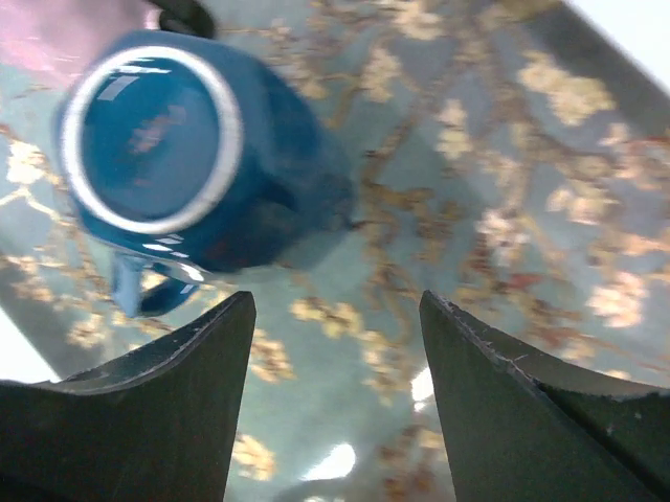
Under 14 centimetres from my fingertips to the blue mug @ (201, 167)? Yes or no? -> yes
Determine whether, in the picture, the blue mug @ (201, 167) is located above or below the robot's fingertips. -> above
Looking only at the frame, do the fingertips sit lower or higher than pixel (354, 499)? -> higher
